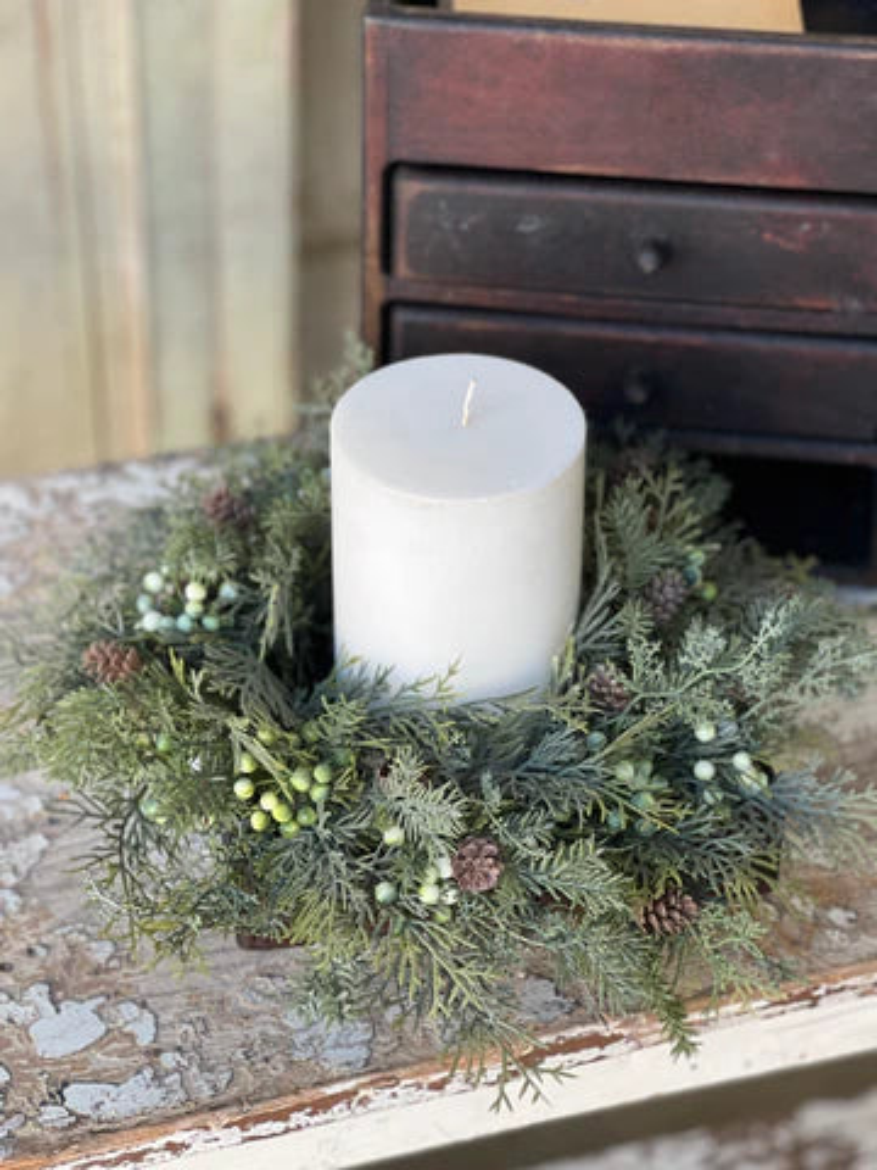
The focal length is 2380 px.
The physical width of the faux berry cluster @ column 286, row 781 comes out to 3 centimeters.
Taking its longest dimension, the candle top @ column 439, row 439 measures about 8 centimeters.
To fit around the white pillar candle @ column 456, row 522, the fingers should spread 8 centimeters.
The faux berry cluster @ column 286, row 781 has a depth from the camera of 79 centimeters.
